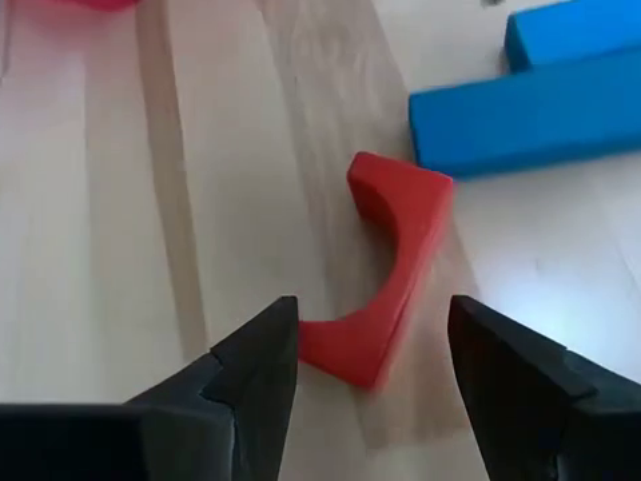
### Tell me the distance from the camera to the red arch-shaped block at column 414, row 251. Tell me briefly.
Depth: 0.115 m.

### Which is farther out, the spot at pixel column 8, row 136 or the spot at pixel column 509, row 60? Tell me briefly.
Looks like the spot at pixel column 8, row 136.

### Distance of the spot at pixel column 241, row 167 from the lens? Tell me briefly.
It's roughly 0.166 m from the lens.

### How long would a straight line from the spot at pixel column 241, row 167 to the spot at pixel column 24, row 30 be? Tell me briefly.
Best guess: 0.152 m.

